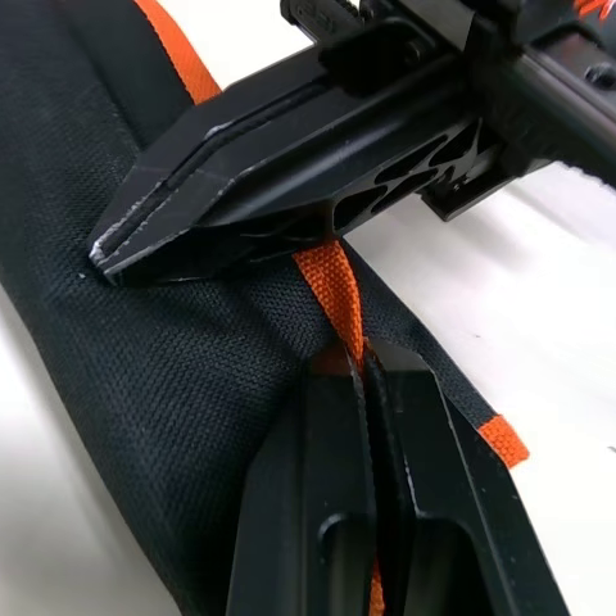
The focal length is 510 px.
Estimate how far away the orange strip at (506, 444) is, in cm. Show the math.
True span ≈ 1.0 cm
Edges: (489, 422), (520, 461)
Span in pixels = √((520 - 489)² + (461 - 422)²) = 50 px
Distance from the camera = focal length · true span / span in pixels = 510 · 1.0 / 50 = 10.2 cm
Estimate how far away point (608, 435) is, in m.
0.130
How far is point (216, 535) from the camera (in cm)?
7.6
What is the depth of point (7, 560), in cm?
7.9
